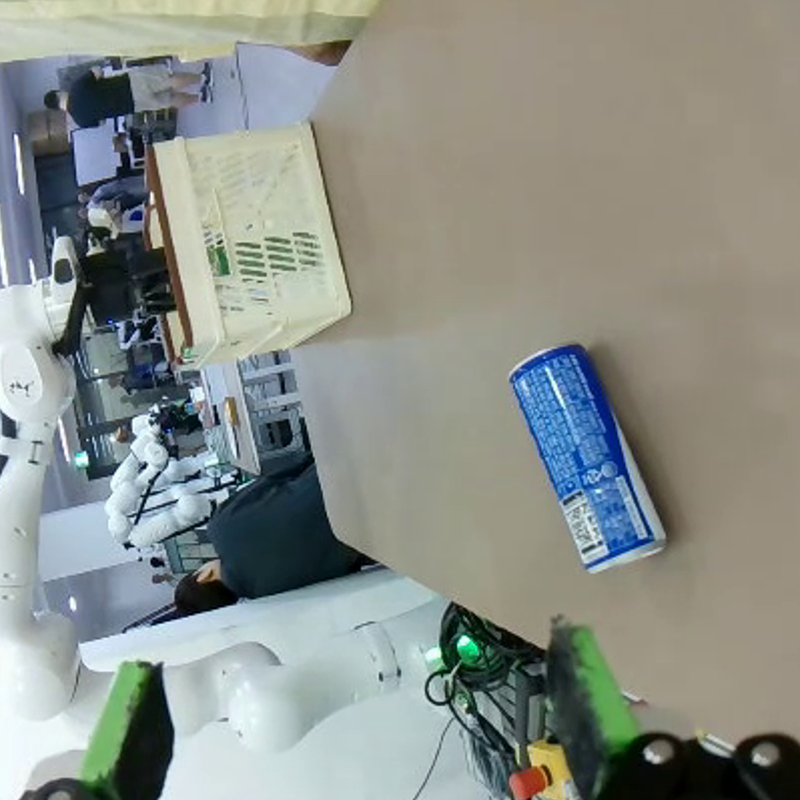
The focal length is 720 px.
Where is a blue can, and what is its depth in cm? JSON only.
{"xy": [588, 462], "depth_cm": 40.2}
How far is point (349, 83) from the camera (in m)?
0.704
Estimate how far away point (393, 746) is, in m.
2.006
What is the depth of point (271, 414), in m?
3.999
